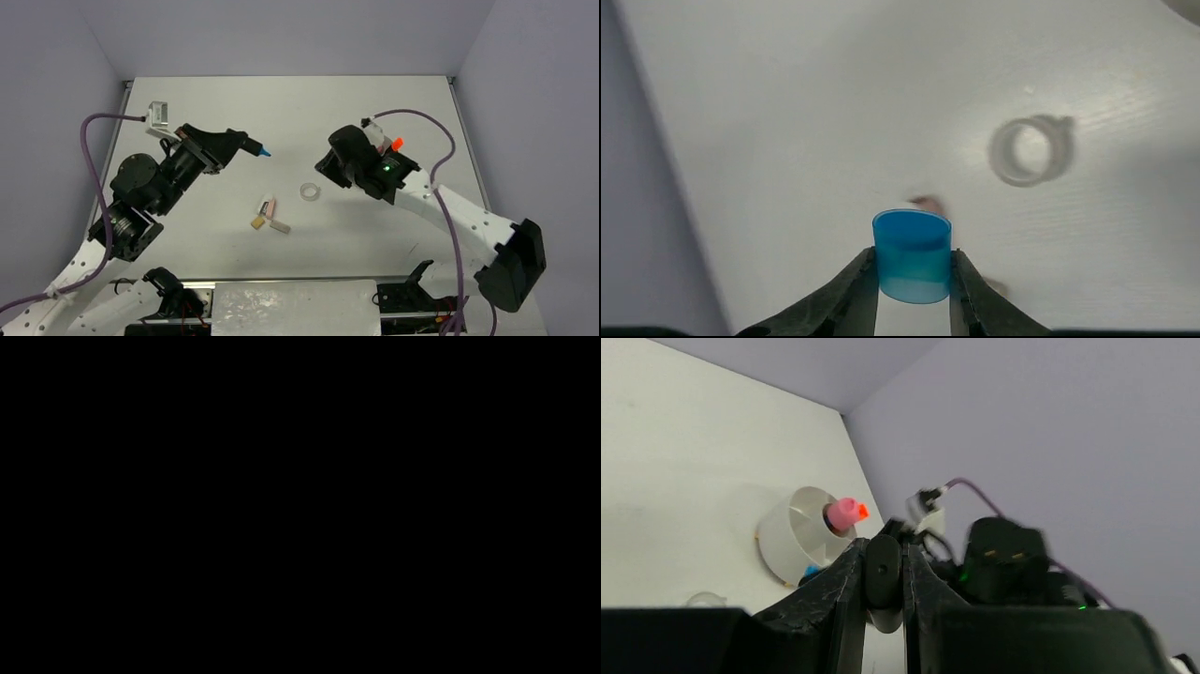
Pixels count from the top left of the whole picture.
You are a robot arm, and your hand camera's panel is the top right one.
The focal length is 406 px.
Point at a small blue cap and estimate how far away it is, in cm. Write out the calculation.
Location: (912, 255)
Edge pixels: (912, 210), (912, 303)
Size in pixels = 303 - 210 = 93 px
Actual size ≈ 3.4 cm
Depth = focal length · actual size / size in pixels = 406 · 3.4 / 93 = 14.8 cm
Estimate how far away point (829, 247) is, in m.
0.451
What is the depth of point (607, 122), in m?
0.640
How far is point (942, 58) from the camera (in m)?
0.316
